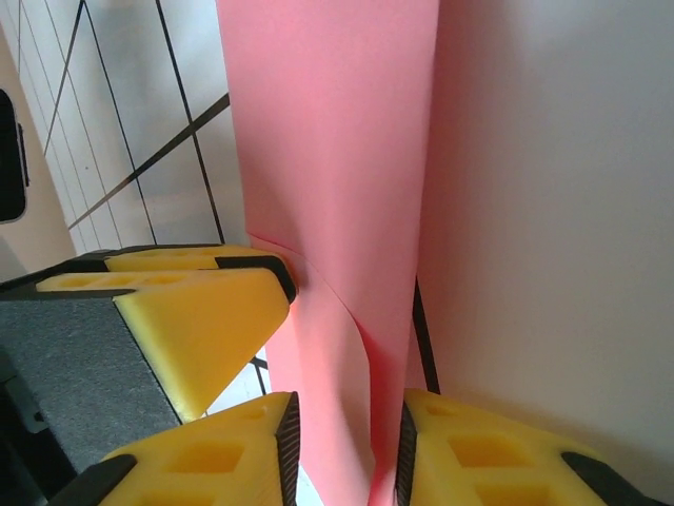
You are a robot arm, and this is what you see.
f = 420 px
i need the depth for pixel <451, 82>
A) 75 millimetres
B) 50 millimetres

A

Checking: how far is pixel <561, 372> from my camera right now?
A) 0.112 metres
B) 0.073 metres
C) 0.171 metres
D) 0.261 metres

B

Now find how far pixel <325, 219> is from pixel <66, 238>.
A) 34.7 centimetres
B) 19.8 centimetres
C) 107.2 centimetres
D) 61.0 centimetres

D

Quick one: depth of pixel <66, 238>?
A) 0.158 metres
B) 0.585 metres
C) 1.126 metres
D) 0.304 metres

B

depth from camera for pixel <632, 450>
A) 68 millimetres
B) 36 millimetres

A

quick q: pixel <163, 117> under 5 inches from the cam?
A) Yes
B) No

B

